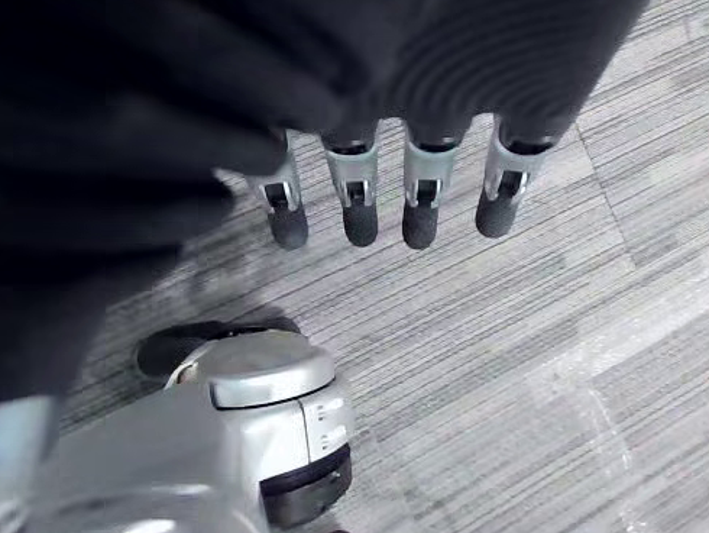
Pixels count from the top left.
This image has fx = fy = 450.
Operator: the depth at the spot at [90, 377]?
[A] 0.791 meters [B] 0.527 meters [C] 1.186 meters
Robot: [B] 0.527 meters
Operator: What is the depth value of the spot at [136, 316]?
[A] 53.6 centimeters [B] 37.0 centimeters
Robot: [A] 53.6 centimeters
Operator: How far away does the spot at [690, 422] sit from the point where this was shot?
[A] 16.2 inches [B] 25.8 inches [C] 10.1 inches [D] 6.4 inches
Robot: [B] 25.8 inches
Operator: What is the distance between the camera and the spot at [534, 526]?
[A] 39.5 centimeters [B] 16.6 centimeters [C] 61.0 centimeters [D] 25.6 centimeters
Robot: [C] 61.0 centimeters
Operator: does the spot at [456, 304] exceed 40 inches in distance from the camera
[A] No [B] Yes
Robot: [A] No
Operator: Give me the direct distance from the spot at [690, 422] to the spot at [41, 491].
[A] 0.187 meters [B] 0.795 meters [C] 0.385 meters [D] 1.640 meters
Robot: [B] 0.795 meters
